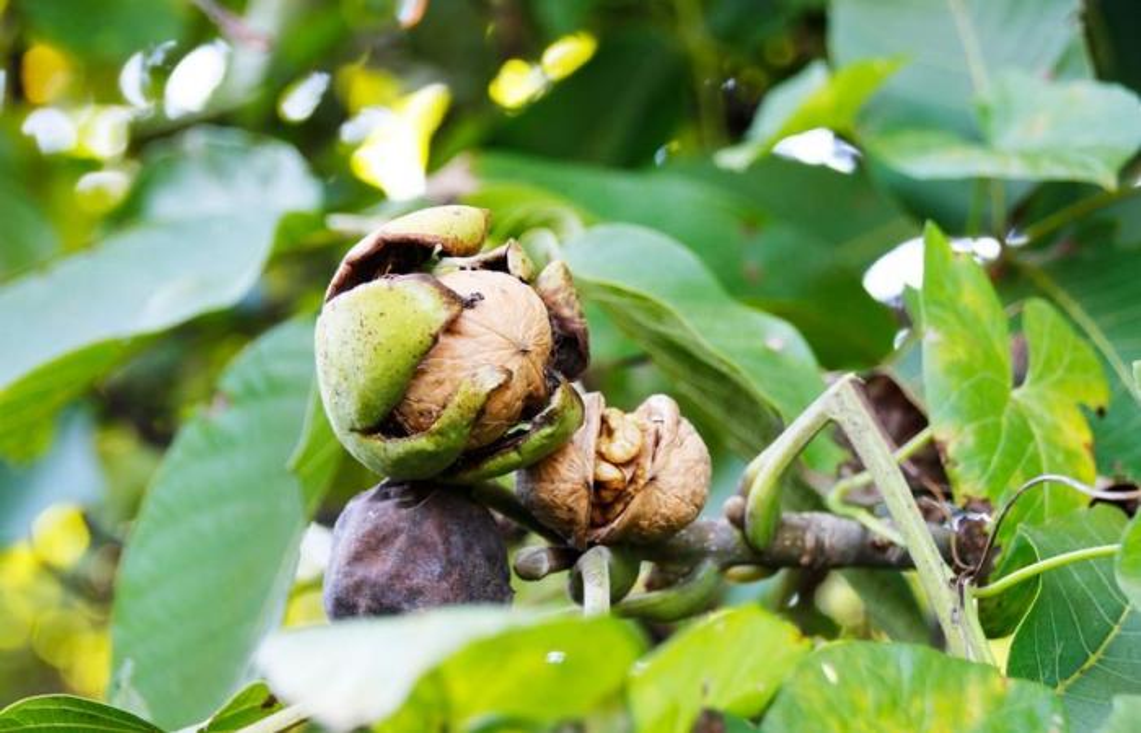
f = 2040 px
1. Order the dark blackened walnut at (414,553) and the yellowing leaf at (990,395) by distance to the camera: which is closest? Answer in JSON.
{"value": "dark blackened walnut"}
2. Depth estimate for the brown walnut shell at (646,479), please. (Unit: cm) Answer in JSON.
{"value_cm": 38.0}
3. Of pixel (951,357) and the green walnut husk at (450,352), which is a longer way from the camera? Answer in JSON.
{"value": "pixel (951,357)"}
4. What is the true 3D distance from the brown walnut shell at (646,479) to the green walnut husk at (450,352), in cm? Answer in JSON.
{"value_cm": 4.7}
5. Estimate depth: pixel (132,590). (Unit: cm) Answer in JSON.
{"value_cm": 55.0}
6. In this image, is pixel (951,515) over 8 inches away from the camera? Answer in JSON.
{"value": true}
